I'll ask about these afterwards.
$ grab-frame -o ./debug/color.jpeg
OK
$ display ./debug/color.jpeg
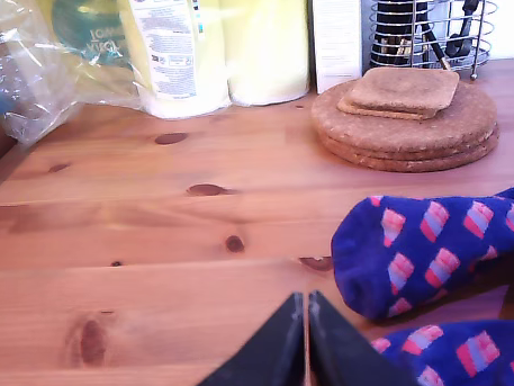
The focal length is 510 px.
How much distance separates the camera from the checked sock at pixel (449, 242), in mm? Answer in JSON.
{"value_mm": 293}
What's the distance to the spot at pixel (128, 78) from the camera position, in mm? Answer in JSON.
{"value_mm": 602}
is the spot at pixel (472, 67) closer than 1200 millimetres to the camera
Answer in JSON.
{"value": true}
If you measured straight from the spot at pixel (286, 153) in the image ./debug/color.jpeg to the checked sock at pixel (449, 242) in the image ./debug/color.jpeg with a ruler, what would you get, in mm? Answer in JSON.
{"value_mm": 247}
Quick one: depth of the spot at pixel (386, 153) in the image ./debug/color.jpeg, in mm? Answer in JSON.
{"value_mm": 455}
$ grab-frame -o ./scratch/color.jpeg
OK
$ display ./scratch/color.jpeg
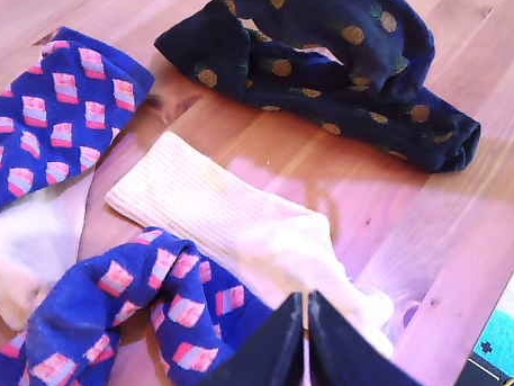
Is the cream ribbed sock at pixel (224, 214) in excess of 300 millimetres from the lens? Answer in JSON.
{"value": true}
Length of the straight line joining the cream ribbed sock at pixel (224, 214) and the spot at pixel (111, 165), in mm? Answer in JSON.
{"value_mm": 92}
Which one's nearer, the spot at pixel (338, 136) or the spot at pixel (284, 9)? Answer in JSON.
{"value": "spot at pixel (284, 9)"}
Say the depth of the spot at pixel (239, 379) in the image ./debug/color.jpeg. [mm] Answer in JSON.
{"value_mm": 87}
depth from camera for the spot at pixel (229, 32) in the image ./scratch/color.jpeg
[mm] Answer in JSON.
{"value_mm": 402}
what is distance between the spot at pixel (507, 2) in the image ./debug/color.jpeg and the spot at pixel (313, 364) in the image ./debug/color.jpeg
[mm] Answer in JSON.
{"value_mm": 694}
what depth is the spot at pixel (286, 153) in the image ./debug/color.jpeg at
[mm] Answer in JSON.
{"value_mm": 515}
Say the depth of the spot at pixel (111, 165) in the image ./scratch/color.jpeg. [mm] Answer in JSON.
{"value_mm": 383}
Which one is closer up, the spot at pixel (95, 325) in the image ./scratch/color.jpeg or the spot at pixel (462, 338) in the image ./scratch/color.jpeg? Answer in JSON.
{"value": "spot at pixel (95, 325) in the image ./scratch/color.jpeg"}
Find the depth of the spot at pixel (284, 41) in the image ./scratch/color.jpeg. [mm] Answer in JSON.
{"value_mm": 355}
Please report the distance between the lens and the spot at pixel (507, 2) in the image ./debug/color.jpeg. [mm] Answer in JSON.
{"value_mm": 656}
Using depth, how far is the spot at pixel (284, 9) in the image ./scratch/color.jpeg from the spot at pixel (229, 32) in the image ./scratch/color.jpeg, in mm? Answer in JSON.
{"value_mm": 77}
